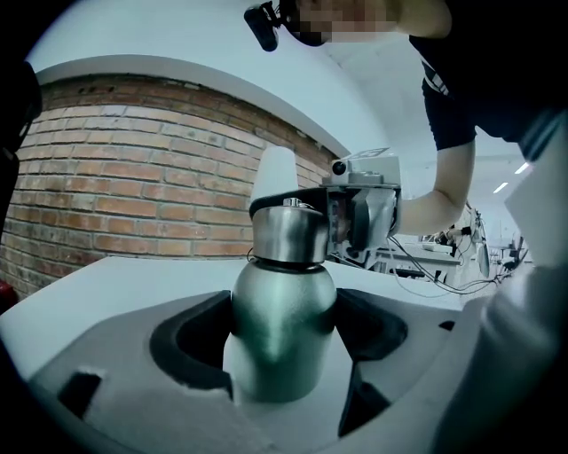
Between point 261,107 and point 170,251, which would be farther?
point 261,107

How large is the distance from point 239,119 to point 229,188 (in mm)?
326

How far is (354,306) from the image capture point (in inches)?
2.73

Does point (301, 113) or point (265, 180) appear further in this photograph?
point (301, 113)

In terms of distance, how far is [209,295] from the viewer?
0.249 ft

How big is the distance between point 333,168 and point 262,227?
12.9 centimetres

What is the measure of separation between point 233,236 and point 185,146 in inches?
14.70

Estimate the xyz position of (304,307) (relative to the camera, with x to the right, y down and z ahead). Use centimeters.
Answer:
(1.1, 4.5, 6.9)

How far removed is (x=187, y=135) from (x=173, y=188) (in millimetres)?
206

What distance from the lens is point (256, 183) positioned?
375mm

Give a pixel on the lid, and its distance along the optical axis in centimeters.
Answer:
(288,236), 7.4 centimeters

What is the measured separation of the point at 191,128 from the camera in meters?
0.364

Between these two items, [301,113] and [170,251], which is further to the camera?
[301,113]

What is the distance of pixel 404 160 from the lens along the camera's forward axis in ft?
4.870

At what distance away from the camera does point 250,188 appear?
525 mm

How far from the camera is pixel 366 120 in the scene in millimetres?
1096

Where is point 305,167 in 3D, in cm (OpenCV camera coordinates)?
(11.3, -34.7, 72.4)

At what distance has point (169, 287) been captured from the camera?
0.196 m
